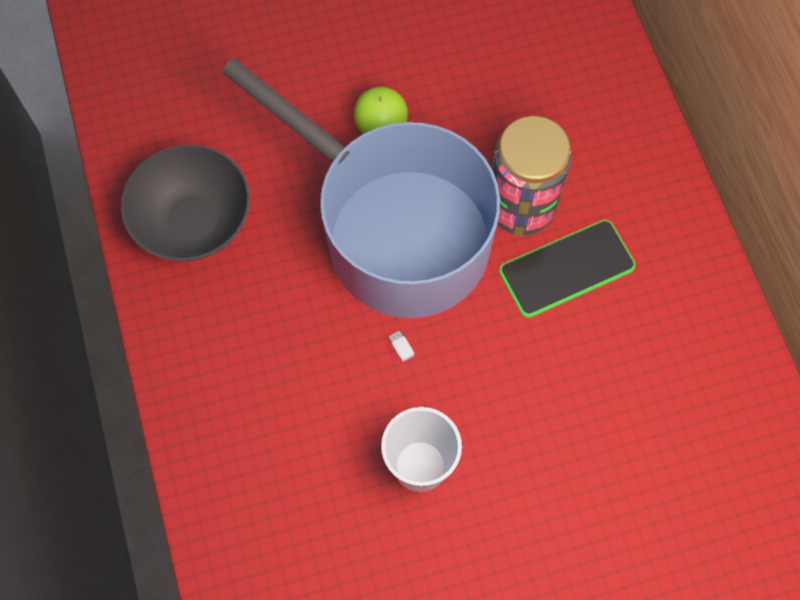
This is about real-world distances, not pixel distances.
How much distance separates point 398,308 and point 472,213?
0.538ft

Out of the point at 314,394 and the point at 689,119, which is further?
the point at 689,119

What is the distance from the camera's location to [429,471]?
4.108ft

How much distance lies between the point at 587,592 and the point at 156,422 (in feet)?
1.692

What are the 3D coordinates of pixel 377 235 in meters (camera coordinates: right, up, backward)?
(-0.027, 0.078, -1.357)

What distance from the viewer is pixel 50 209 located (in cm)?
228.1

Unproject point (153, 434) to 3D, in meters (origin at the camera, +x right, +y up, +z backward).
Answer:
(-0.280, -0.153, -1.273)

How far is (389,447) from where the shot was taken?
1.199 m

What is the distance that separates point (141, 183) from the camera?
1348 mm

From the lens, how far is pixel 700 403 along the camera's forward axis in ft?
4.212

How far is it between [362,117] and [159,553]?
108.6 centimetres

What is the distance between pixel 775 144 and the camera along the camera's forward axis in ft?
4.418

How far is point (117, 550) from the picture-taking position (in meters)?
1.997

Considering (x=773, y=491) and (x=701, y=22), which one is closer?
(x=773, y=491)

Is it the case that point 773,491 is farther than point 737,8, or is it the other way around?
point 737,8

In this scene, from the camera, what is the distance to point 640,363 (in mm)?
1301

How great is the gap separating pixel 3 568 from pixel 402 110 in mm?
725
